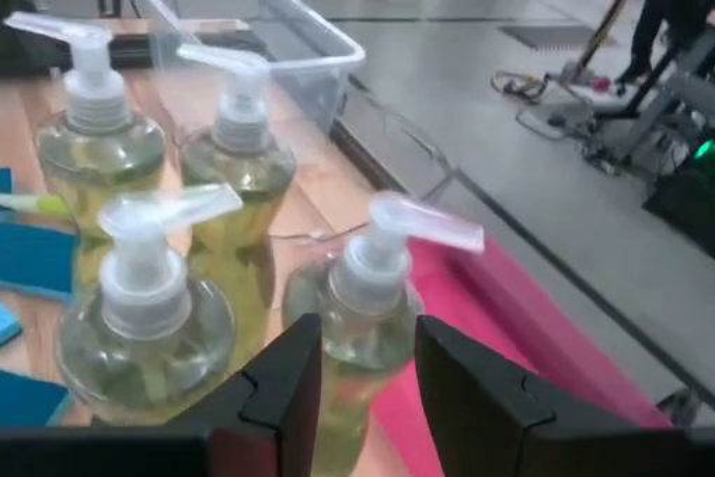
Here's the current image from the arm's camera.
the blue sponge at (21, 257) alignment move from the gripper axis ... left by 28.9 cm, down by 9.2 cm
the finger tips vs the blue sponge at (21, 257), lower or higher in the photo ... lower
